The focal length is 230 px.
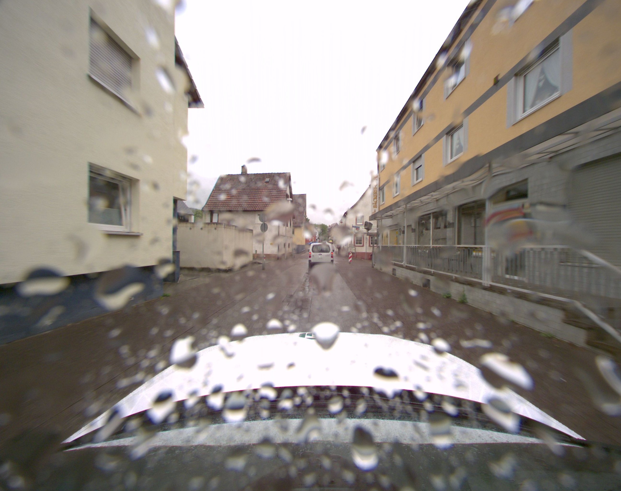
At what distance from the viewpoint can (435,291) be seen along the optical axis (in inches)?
284

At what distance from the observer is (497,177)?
6.72 metres

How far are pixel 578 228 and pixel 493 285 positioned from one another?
1.92 meters

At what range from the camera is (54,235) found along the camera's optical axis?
3.72 metres

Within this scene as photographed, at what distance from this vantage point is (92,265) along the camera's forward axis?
434 centimetres

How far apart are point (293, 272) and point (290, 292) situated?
6.11 meters

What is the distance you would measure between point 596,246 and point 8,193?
9.64 metres

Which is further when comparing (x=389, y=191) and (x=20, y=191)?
(x=389, y=191)

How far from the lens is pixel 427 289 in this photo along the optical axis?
25.8 feet

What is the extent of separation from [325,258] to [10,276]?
44.5ft

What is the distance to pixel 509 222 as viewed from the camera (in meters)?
6.59

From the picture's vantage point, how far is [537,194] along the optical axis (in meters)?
5.53

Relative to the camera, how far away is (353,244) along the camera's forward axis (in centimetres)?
3119

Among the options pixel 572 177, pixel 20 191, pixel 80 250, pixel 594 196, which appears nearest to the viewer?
pixel 20 191

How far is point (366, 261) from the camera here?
2535cm

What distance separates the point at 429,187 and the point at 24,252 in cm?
910

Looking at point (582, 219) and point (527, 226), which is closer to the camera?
point (582, 219)

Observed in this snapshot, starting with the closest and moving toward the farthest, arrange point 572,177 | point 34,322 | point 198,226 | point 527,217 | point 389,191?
1. point 34,322
2. point 572,177
3. point 527,217
4. point 198,226
5. point 389,191

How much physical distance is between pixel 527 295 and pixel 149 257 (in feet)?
26.7

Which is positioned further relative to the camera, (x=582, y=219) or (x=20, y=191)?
(x=582, y=219)

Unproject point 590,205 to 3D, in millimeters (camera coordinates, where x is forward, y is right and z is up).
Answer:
(4527, 5375, 739)

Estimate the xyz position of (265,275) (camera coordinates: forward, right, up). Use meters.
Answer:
(11.89, -2.52, -1.56)

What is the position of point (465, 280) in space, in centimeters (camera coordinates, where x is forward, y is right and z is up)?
(604, 390, -94)
